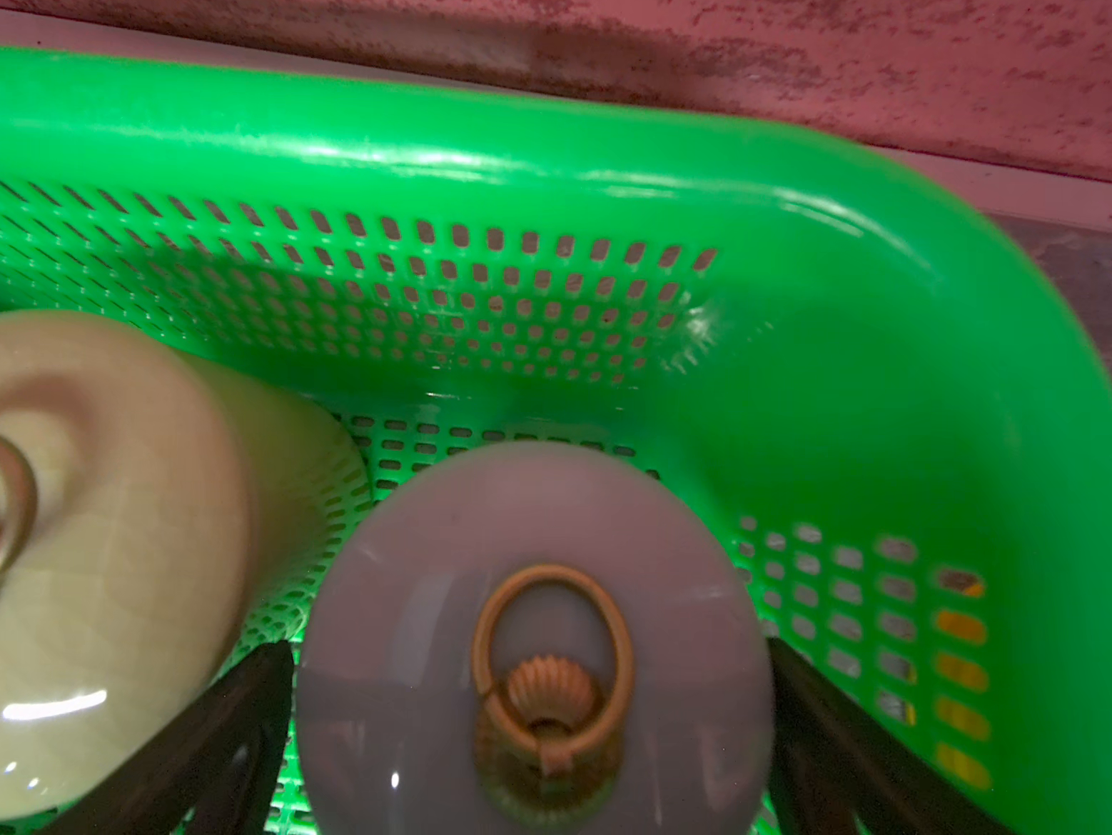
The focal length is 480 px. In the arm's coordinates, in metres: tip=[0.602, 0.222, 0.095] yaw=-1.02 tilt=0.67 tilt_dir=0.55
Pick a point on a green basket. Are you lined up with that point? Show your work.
Green basket: at (698, 294)
Spot straight below the gripper: (513, 672)
Gap right in the picture ≈ 0.042 m
Gap up in the picture ≈ 0.074 m
Picture right, in the arm's axes = (cos(yaw), sin(yaw)) = (cos(-1.02), sin(-1.02)) = (0.523, -0.852)
Picture up, in the arm's axes = (-sin(yaw), cos(yaw)) = (0.852, 0.523)
Move = gap right * picture right + gap up * picture up = 0.042 * (0.523, -0.852) + 0.074 * (0.852, 0.523) = (0.085, 0.003) m
New position = tip + move = (0.602, 0.222) + (0.085, 0.003) = (0.687, 0.225) m
Length of the move = sqrt(0.085^2 + 0.003^2) = 0.085 m
Lined up (within 0.02 m)? 0.085 >= 0.02, so no
